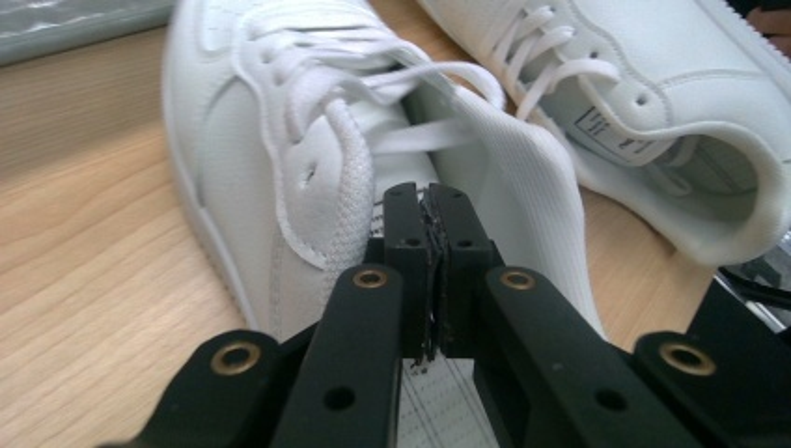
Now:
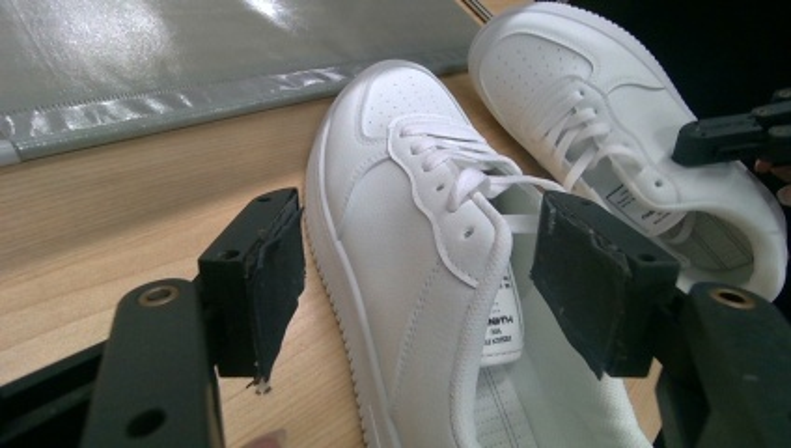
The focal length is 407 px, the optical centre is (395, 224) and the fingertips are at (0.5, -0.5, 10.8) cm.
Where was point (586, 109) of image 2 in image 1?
[540, 8]
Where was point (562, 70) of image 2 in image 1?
out of view
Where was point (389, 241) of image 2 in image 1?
[251, 201]
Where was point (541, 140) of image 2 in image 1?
[490, 57]
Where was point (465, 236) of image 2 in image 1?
[306, 181]
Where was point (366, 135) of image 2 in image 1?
[208, 49]
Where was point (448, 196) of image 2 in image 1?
[287, 120]
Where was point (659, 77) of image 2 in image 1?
out of view
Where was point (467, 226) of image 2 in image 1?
[309, 164]
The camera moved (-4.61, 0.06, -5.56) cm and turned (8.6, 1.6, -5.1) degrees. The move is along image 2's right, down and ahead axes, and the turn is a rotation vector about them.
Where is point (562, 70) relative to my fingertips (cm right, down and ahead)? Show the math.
Match in image 1: out of view, so can't triangulate
Estimated depth: about 27.8 cm
Right of the camera = (x - centre x) * depth / focal length = (562 - 395) * 27.8 / 407 = 11.4 cm
Down from the camera = (y - centre y) * depth / focal length = (70 - 224) * 27.8 / 407 = -10.5 cm
From the fingertips = (right, down, depth) - fingertips = (11.4, -10.5, 27.8) - (0.5, -0.5, 10.8) = (10.9, -10.0, 17.0) cm
Between the fingers? no
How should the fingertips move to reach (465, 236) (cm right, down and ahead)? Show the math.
Match in image 1: (306, 181)
Lens distortion: small
Without the rotation = (306, 181) rotated by (-8.6, -1.6, 5.1) degrees = (296, 234)
Shift in x = 296 - 465 = -169 px
Pixels from centre = 296 - 395 = -99 px
Depth = (focal length * move right - pixels from centre * move ahead) / shift = (407 * (-4.61) - (-99) * (-5.56)) / (-169) = (-1876.27 - 550.44) / (-169) = -2426.71 / (-169) = 14.4 cm
Right of the camera = (x - centre x) * depth / focal length = (465 - 395) * 14.4 / 407 = 2.5 cm
Down from the camera = (y - centre y) * depth / focal length = (236 - 224) * 14.4 / 407 = 0.4 cm
From the fingertips = (right, down, depth) - fingertips = (2.5, 0.4, 14.4) - (0.5, -0.5, 10.8) = (2.0, 0.9, 3.6) cm
Between the fingers? no
